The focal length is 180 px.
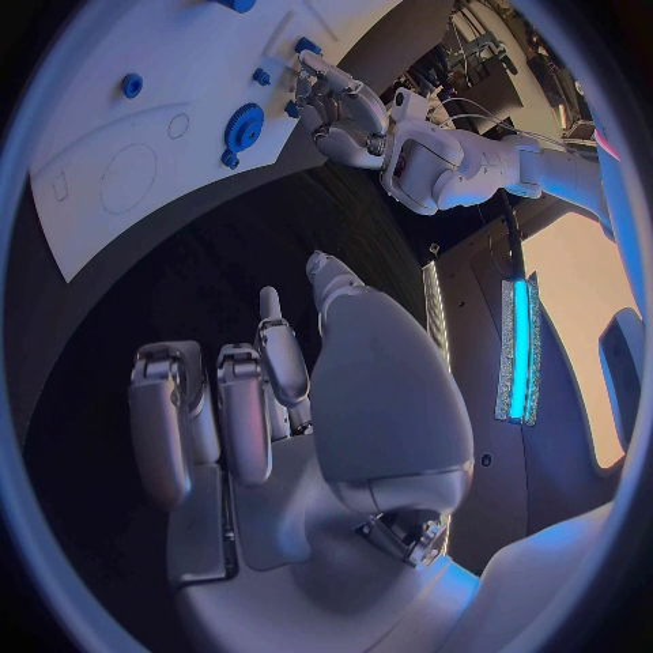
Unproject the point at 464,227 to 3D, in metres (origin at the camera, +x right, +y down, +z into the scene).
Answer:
(2.062, -1.139, 2.030)

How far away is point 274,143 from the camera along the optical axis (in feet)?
0.928

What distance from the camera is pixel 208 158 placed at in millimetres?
182

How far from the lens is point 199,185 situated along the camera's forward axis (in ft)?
0.676

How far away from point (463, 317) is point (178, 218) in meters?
2.191

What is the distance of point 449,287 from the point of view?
196.9 centimetres

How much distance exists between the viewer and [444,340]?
1663 mm

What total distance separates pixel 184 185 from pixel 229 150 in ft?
0.245

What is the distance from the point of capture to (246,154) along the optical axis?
248 millimetres

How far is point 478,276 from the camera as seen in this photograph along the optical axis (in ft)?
5.350

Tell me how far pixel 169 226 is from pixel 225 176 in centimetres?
11.5

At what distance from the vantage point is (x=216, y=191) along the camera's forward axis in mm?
287

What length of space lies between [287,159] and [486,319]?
1918 millimetres

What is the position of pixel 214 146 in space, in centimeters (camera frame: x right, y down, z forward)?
(-14.0, -19.0, 17.3)

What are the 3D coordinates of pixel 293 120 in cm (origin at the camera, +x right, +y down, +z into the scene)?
(-5.3, -31.1, 26.1)

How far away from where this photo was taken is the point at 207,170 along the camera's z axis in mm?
198
